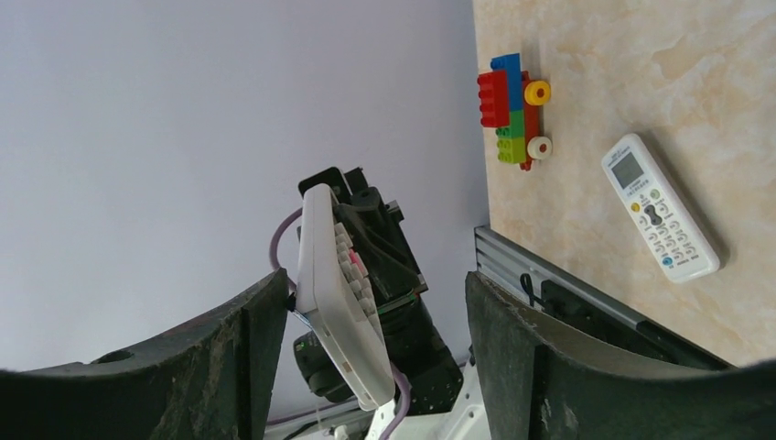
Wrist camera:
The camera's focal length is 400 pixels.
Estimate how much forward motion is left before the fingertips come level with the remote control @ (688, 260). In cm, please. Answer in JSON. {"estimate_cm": 10.0}
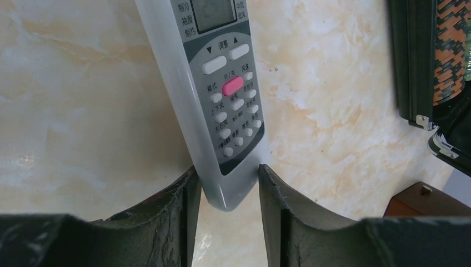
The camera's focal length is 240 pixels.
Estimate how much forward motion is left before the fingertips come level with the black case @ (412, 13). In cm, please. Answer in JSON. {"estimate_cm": 10.1}
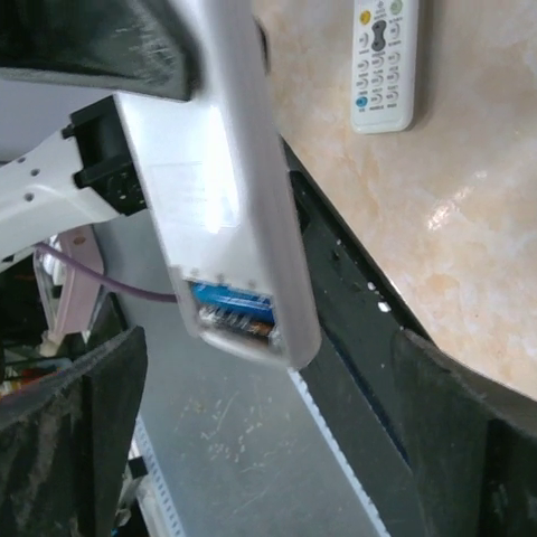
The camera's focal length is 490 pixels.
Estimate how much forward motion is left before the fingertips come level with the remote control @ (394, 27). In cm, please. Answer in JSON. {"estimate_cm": 22.4}
